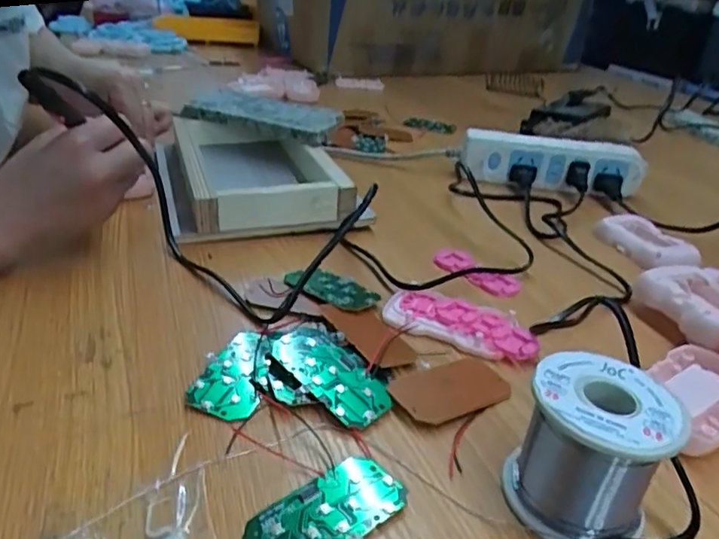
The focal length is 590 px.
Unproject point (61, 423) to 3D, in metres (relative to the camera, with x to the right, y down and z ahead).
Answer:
(-0.155, 0.080, 0.298)

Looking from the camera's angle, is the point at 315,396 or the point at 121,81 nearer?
the point at 315,396

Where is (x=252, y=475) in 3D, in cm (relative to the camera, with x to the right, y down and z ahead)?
(-5.1, 9.8, 27.8)

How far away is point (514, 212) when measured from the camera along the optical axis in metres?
0.623

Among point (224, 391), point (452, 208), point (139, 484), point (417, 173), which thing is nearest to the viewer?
point (139, 484)

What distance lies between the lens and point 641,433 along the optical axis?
0.241m

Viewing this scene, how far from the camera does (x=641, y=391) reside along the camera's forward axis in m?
0.264

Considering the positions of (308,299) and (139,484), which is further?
(308,299)

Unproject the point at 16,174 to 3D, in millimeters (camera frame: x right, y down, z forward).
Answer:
(-241, -67, 400)

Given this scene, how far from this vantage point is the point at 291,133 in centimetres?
63.8

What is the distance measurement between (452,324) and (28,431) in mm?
260

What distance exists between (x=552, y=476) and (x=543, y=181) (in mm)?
453

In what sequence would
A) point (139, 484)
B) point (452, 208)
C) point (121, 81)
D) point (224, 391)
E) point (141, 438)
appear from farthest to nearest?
point (452, 208)
point (121, 81)
point (224, 391)
point (141, 438)
point (139, 484)

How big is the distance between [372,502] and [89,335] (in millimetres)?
209

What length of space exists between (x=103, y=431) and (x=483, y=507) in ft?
0.630

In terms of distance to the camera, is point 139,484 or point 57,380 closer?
point 139,484

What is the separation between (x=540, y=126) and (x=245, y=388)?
0.635m

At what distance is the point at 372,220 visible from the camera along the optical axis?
0.534m

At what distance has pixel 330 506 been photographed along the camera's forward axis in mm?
262

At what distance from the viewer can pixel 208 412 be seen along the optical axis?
12.27 inches

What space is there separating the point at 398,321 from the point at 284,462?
0.150 m

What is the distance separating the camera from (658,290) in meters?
0.431

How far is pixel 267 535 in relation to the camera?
24.8 cm
